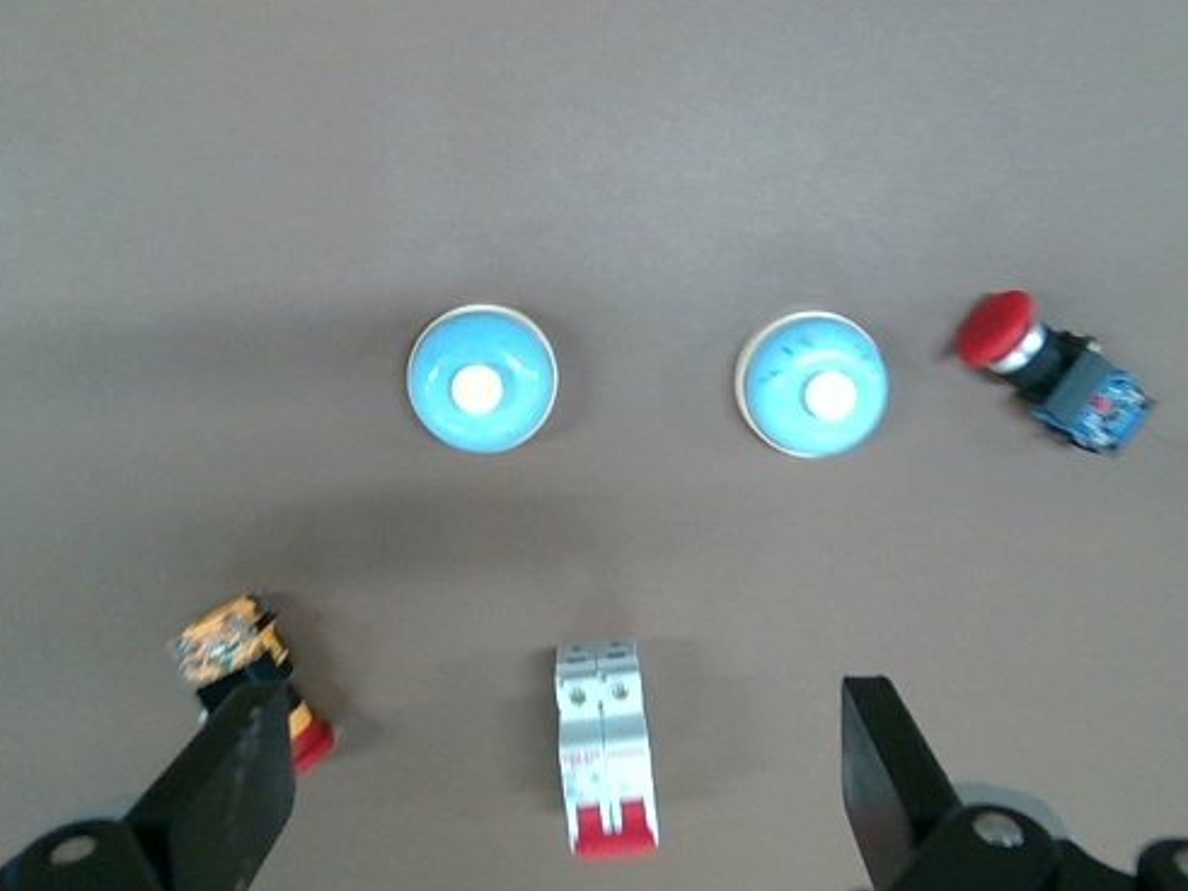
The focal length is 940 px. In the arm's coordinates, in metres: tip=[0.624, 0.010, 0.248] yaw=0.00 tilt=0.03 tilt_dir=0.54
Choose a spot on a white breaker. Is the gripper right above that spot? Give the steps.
White breaker: at (606, 744)
Where the gripper would land: (580, 434)
Gap right in the image ≈ 0.008 m
Gap up in the image ≈ -0.114 m
Image right, in the arm's axes = (cos(yaw), sin(yaw)) = (cos(0.00), sin(0.00)) = (1.000, 0.000)
Image up, in the arm's axes = (-sin(yaw), cos(yaw)) = (0.000, 1.000)
Move = gap right · image right + gap up · image up = 0.008 · (1.000, 0.000) + (-0.114) · (0.000, 1.000) = (0.008, -0.114) m
New position = tip + move = (0.624, 0.010) + (0.008, -0.114) = (0.632, -0.104) m
Length of the move = √(0.008² + (-0.114)²) = 0.114 m
Lined up (within 0.02 m)? 0.114 ≥ 0.02, so no
